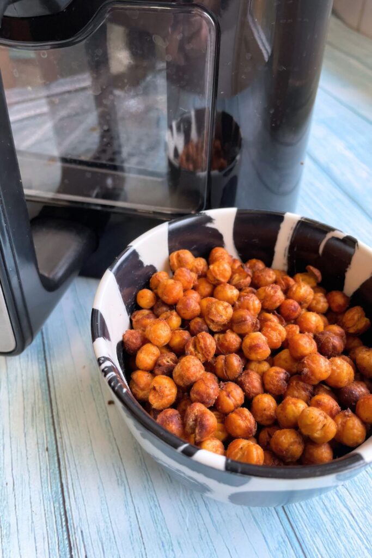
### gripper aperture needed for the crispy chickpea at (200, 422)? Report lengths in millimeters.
9 millimetres.

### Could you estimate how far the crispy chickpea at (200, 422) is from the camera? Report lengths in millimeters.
199 millimetres.

